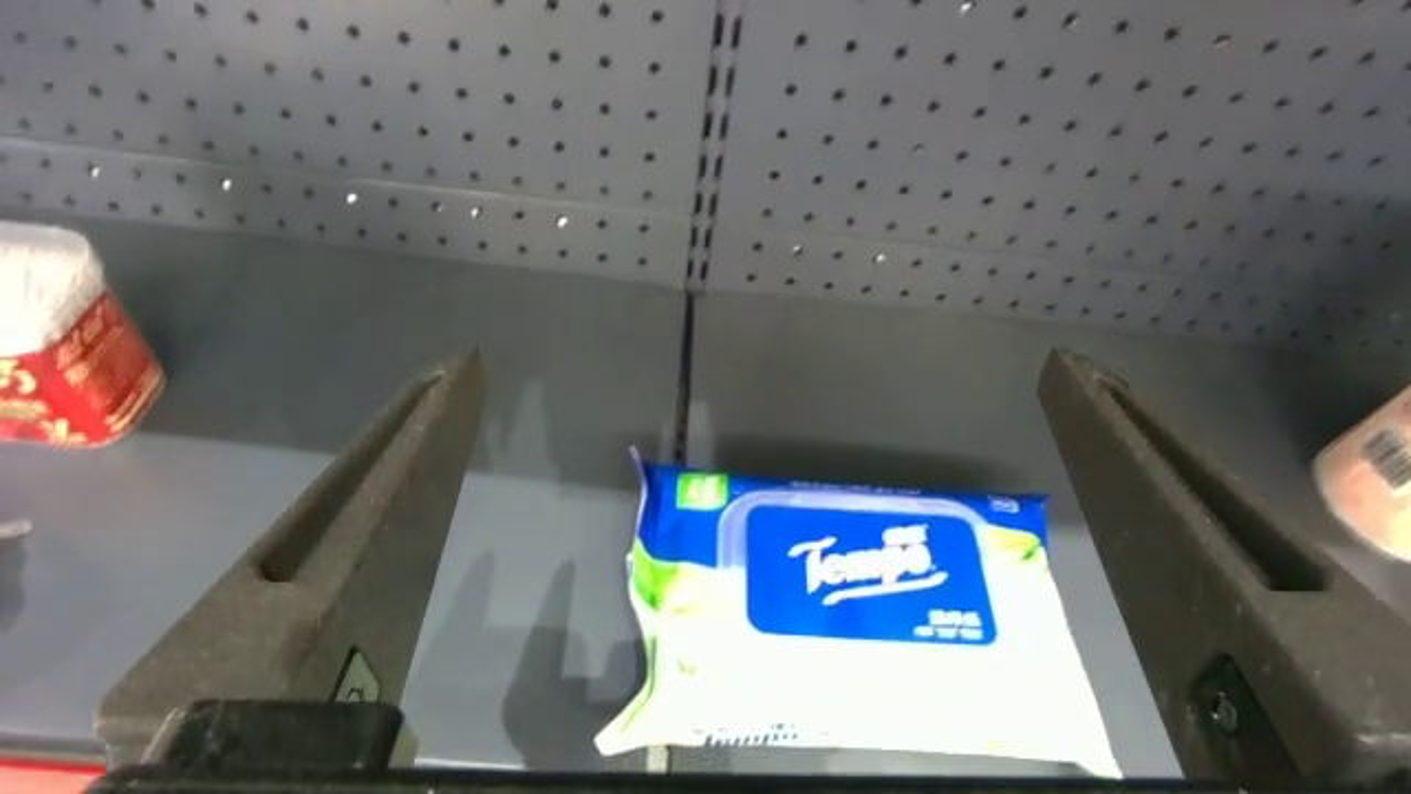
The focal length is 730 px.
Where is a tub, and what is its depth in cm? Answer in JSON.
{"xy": [69, 331], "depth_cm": 30.2}
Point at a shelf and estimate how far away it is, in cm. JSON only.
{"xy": [267, 331], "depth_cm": 40.2}
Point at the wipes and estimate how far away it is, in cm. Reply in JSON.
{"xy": [847, 596], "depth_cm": 28.0}
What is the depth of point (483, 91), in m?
0.380
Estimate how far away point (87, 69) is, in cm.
38.3
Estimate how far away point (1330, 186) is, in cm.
40.5
